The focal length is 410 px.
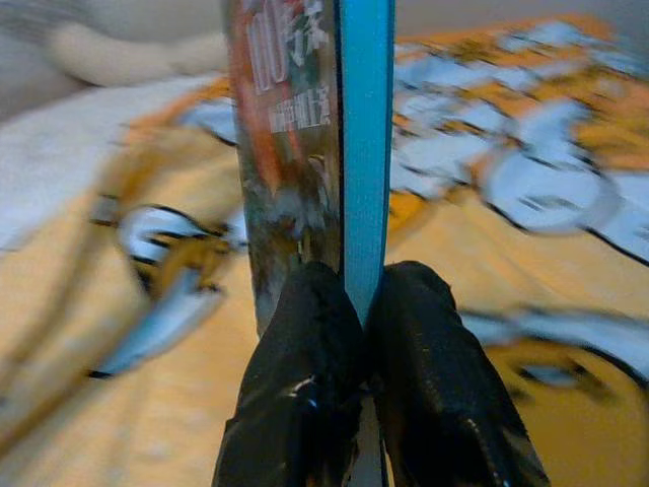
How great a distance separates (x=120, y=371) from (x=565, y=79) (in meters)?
0.657

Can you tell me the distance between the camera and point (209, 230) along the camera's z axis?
39.6 centimetres

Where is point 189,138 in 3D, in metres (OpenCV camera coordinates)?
(-0.158, -0.122, 0.485)

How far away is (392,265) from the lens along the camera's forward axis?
0.086 metres

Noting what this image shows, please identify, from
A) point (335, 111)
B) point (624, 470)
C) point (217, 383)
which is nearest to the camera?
point (335, 111)

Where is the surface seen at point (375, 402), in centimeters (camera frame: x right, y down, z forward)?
(1.0, 2.9, 7.6)

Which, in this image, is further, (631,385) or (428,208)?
(428,208)

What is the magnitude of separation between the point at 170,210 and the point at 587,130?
44.2 cm

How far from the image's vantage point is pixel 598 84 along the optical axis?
21.37 inches

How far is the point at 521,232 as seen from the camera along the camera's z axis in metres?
0.314

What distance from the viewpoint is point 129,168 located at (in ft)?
1.409

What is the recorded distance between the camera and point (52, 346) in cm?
28.5

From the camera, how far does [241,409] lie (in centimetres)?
6.4

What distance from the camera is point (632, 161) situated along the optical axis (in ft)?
1.236

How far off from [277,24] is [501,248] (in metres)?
0.247

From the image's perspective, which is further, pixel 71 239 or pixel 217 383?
pixel 71 239

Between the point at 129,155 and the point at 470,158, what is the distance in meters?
0.363

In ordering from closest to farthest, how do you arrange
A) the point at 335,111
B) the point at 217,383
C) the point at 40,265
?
the point at 335,111
the point at 217,383
the point at 40,265

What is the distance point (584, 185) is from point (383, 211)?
13.86 inches

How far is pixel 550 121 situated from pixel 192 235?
0.413m

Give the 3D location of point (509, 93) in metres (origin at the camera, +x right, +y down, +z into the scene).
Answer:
(0.264, -0.210, 0.582)

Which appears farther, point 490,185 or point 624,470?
point 490,185

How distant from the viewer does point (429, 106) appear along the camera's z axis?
61.2 centimetres
